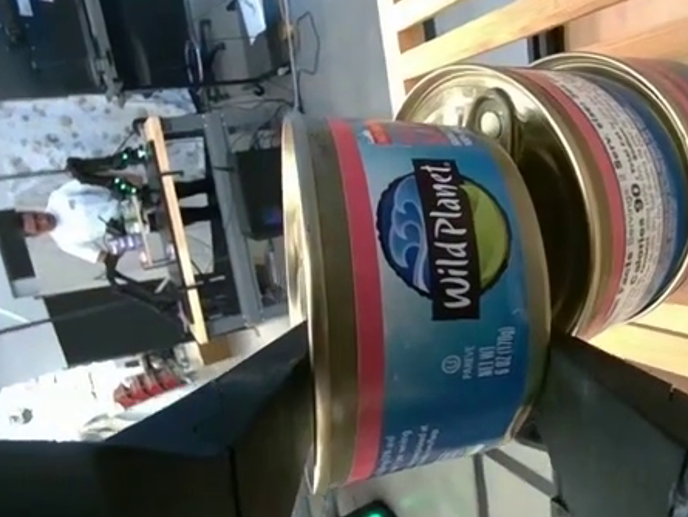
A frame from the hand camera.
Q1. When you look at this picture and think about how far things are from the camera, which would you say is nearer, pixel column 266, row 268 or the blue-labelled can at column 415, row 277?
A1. The blue-labelled can at column 415, row 277, it seems.

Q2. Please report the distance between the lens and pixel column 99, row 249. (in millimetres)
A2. About 3334mm.

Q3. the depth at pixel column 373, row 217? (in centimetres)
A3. Depth: 8.3cm.

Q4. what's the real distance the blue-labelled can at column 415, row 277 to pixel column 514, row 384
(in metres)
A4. I'd say 0.028m.

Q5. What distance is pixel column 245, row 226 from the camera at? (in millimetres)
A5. I'd say 2935mm.

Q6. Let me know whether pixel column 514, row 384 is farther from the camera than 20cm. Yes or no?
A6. no

